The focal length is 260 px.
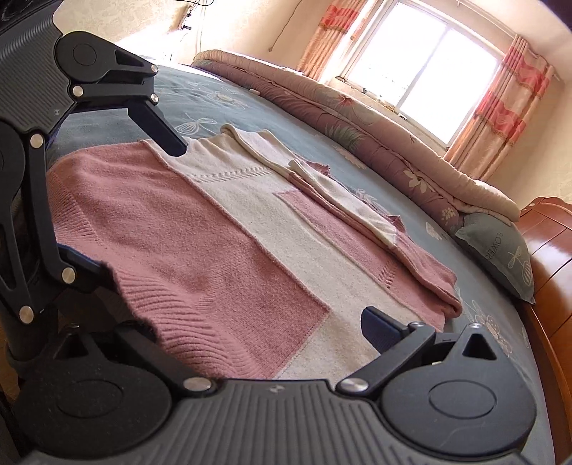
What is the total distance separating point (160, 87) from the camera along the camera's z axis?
549mm

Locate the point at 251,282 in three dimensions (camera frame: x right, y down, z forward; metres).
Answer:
(-0.020, 0.029, 0.210)

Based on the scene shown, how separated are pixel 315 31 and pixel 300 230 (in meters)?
3.01

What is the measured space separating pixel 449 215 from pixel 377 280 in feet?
2.69

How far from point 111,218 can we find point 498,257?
3.477 ft

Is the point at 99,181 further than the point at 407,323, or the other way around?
the point at 407,323

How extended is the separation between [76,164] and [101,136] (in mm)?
96

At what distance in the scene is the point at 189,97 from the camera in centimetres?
56.3

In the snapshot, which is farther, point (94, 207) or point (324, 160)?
point (324, 160)

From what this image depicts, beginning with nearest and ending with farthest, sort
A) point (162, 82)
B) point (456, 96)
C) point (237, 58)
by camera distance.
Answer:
point (162, 82) < point (237, 58) < point (456, 96)

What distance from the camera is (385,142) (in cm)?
97.1

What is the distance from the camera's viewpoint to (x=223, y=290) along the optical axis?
0.609 ft

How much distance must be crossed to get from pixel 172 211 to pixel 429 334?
0.22 metres

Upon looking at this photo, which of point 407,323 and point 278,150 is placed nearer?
point 407,323

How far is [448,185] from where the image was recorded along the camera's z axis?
889 millimetres

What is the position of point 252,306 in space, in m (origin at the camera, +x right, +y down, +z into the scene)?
(-0.018, 0.045, 0.193)

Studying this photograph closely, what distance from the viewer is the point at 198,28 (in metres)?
1.51

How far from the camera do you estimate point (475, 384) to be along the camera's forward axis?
0.153ft

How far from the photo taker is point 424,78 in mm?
1991

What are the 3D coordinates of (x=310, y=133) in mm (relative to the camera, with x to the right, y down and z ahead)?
(120, -398, 882)

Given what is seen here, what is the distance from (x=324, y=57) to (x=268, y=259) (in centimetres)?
279.9

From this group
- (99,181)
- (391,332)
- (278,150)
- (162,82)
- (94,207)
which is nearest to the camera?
(391,332)

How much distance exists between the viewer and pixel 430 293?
340mm
